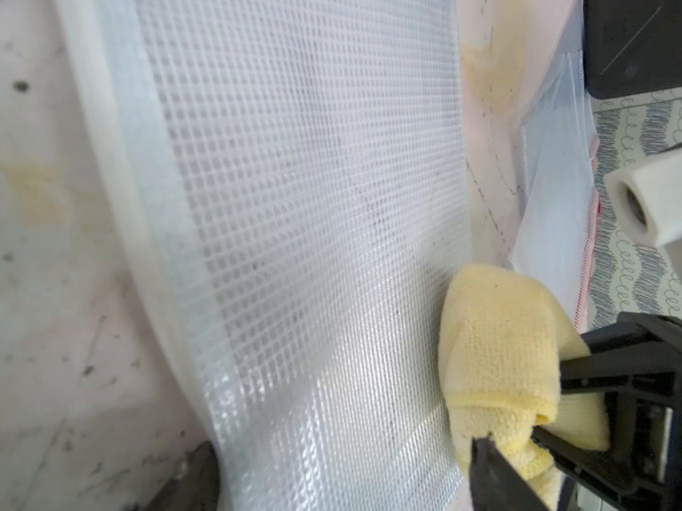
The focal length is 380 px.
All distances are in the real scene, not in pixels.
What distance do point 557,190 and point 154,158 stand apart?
0.331 meters

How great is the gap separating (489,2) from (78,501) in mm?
250

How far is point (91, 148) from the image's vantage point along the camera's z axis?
7.0 cm

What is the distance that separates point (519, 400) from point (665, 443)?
0.201 ft

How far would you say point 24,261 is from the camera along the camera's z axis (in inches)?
2.55

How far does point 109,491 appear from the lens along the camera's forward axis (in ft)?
0.253

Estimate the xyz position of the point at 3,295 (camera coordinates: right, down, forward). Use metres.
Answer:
(-0.055, 0.006, 0.063)

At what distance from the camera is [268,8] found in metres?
0.095

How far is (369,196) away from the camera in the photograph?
13.0cm

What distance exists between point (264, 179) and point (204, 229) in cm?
2.0

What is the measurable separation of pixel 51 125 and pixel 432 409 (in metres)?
0.168

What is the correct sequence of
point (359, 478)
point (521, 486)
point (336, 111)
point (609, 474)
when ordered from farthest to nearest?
point (609, 474), point (359, 478), point (336, 111), point (521, 486)

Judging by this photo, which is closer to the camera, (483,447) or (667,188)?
(483,447)

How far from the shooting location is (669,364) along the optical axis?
14.4 centimetres

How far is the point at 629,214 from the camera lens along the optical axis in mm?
163

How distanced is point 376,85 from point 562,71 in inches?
10.83

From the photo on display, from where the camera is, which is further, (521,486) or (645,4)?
(645,4)

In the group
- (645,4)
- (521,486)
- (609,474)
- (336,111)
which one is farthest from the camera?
(645,4)

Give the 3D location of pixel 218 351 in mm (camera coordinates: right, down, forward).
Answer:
(-30, 22, 93)

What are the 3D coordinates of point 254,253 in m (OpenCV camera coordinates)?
(-0.022, -0.001, 0.098)

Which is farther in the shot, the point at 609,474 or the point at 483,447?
the point at 609,474

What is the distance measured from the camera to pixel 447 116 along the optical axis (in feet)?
0.559

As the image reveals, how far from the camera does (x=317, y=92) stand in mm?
109
